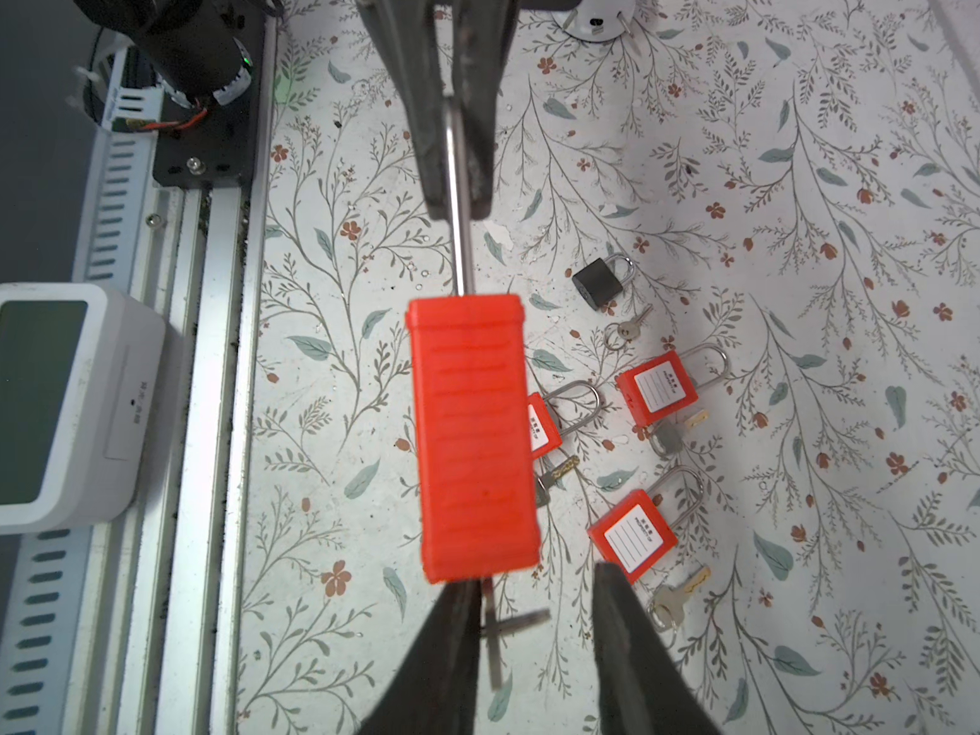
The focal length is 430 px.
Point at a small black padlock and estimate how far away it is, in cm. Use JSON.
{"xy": [595, 281], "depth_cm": 33.5}
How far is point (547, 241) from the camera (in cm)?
35.4
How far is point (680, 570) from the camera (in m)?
0.293
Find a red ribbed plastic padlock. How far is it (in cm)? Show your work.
Location: (469, 365)
Edge pixels: (417, 441), (530, 433)
Apparent size = sqrt((530 - 417)^2 + (441 - 433)^2) = 113 px
Actual size: about 1.9 cm
Depth = focal length * actual size / apparent size = 430 * 1.9 / 113 = 7.2 cm
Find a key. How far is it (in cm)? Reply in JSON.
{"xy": [671, 597], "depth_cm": 28.5}
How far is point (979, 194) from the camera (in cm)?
41.2
